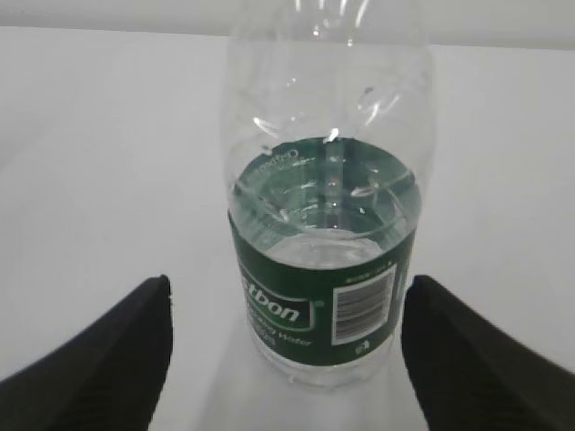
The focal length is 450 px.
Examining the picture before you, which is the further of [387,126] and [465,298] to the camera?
[387,126]

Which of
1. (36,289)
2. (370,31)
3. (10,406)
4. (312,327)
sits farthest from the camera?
(370,31)

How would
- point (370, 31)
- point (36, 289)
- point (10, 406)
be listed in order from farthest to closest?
point (370, 31), point (36, 289), point (10, 406)

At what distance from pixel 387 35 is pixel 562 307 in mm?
314

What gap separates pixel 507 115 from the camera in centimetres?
31.7

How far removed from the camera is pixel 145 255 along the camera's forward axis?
23.9 cm

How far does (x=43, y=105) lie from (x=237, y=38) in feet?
0.616

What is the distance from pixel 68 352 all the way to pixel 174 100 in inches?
11.90

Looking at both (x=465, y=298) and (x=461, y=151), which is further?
(x=461, y=151)

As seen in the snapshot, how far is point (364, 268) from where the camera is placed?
12.7 centimetres

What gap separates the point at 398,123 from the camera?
31.7 cm

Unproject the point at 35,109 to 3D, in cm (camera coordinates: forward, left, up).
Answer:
(35.6, 20.1, 8.4)

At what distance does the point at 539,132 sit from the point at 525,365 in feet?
0.886

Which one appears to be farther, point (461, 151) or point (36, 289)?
point (461, 151)

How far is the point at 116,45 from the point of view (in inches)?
17.30

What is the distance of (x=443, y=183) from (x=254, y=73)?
0.198 meters

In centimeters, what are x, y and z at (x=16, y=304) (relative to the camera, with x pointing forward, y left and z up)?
(22.1, 13.2, -4.3)

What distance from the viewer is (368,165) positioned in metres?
0.276

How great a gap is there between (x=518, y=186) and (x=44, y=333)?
0.262m

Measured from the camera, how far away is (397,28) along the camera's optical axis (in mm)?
425

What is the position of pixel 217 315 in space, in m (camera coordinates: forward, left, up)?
(0.210, 0.032, -0.046)

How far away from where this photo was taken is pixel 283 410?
178 mm

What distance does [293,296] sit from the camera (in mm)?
135
